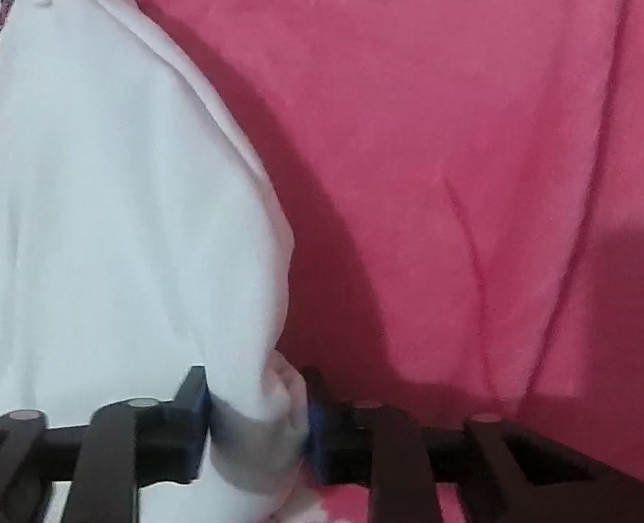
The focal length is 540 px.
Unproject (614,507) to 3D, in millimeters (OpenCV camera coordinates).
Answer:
(41, 33, 61)

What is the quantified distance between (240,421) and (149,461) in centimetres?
2.6

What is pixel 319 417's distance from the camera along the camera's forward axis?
0.102m

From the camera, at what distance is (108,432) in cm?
8.1

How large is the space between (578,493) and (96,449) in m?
0.072

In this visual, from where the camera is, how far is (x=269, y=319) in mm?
116

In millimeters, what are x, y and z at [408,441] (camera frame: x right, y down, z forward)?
(15, 30, 87)

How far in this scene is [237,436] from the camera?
0.112m

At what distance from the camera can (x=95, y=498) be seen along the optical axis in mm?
63

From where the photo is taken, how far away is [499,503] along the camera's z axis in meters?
0.068

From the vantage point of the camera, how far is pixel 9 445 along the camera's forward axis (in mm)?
72

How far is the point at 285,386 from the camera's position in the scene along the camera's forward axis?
0.376 feet

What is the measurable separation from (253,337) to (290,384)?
0.043ft

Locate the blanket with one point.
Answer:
(458, 93)
